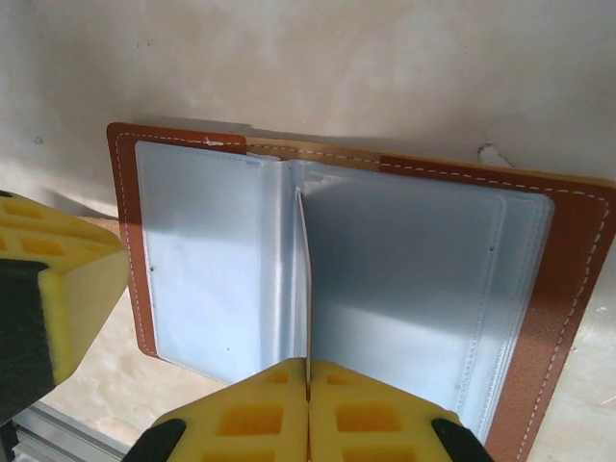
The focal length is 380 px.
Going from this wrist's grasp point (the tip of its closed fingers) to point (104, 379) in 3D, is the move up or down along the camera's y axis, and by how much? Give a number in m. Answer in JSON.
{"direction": "down", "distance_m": 0.045}

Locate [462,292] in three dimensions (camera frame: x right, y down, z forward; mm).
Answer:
(46, 17, 112)

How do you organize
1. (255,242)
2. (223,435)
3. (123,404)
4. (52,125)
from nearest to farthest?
(223,435)
(255,242)
(52,125)
(123,404)

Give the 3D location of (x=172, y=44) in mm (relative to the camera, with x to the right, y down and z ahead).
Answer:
(-44, -62, 123)

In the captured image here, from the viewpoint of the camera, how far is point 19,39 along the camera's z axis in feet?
0.484

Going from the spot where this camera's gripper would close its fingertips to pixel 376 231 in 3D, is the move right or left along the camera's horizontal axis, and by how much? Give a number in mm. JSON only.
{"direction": "right", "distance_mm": 20}

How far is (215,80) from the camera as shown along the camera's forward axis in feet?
0.400

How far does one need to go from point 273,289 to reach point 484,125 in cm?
8.0

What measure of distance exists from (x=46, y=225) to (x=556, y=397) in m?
0.163

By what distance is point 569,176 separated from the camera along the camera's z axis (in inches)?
3.69

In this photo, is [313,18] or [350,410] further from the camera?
[313,18]

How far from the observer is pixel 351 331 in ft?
0.415

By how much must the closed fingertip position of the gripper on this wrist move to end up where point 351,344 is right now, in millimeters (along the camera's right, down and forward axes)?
(14, 2, 35)

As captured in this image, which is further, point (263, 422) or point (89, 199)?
point (89, 199)

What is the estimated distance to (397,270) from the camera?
0.377 ft

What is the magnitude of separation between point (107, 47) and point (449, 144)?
0.399 ft

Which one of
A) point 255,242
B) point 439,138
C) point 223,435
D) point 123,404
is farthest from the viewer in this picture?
point 123,404

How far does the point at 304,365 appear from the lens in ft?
0.282

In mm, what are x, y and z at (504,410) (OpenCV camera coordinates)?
(64, 57, 121)

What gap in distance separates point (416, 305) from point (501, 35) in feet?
0.250

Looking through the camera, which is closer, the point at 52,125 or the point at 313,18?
the point at 313,18

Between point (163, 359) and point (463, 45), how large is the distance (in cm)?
17.3

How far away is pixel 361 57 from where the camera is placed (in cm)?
10.3

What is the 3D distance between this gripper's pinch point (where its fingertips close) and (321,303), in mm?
34

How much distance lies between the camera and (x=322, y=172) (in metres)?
0.115

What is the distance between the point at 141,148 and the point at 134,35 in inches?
1.49

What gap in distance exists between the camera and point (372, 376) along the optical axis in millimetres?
130
